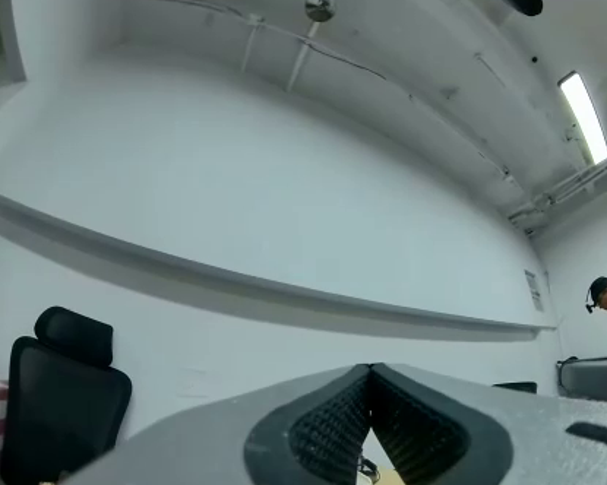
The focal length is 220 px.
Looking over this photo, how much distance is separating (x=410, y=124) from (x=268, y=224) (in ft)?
5.781

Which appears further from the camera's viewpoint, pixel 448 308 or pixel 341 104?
pixel 341 104

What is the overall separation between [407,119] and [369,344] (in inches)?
79.92

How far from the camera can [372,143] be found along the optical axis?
187.0 centimetres

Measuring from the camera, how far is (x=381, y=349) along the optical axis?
1.169 metres

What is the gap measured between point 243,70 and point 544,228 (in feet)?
16.193

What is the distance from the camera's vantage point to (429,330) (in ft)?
4.360

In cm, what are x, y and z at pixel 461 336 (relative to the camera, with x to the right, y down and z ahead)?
(124.3, 77.6, 138.7)

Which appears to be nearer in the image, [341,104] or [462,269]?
[462,269]

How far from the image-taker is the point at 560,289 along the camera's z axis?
191.8 cm

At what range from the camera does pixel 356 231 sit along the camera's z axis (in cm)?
131.8

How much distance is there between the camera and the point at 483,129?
181.9 cm

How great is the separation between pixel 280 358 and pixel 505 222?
11.392 ft

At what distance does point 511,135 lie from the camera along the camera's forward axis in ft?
5.641

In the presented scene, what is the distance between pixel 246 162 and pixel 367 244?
0.866m

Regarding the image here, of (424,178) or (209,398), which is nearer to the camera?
(209,398)

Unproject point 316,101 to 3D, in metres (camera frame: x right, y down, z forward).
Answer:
(0.066, -1.302, 1.892)

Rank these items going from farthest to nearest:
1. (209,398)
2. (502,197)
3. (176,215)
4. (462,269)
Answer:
1. (502,197)
2. (462,269)
3. (176,215)
4. (209,398)

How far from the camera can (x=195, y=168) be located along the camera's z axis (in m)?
1.171

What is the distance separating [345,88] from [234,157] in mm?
1225

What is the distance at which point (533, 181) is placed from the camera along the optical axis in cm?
206.9

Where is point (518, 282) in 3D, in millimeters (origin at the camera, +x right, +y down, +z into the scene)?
(2521, 465, 1809)

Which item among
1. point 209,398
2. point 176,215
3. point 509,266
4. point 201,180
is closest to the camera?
point 209,398
